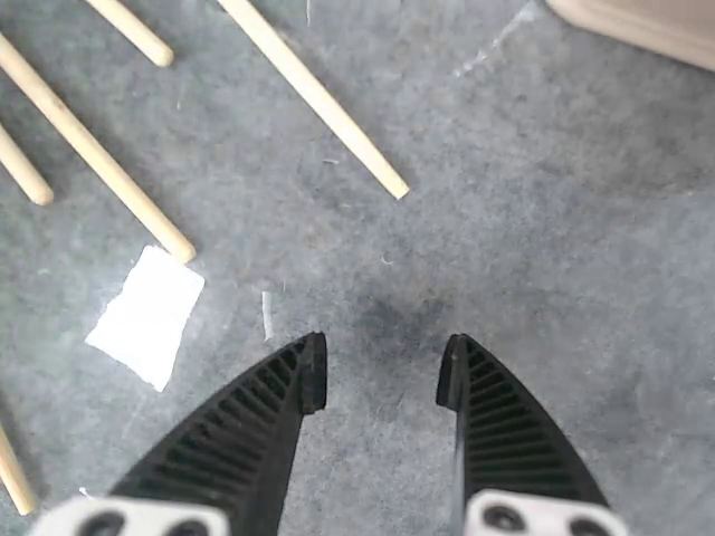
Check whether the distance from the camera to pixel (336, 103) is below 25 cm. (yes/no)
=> yes
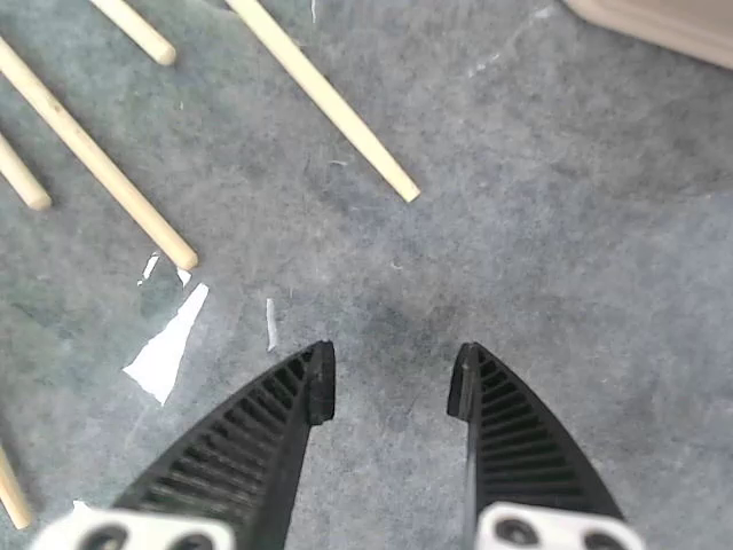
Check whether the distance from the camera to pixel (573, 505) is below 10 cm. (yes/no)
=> yes
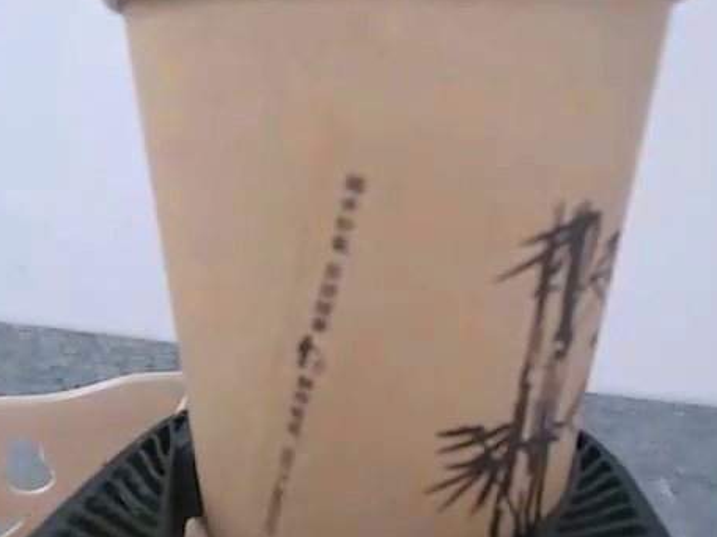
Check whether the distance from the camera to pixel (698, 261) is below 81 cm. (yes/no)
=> yes
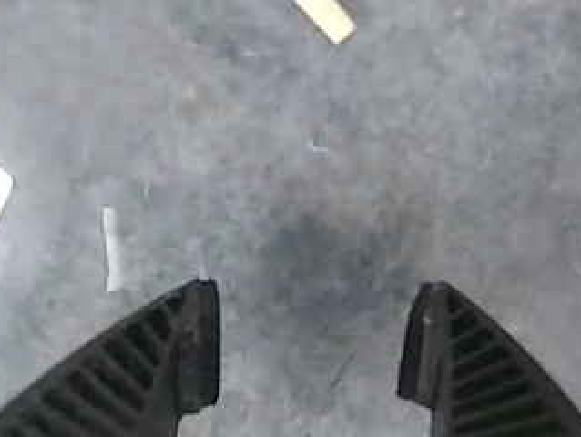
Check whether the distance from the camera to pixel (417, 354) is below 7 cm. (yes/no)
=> no
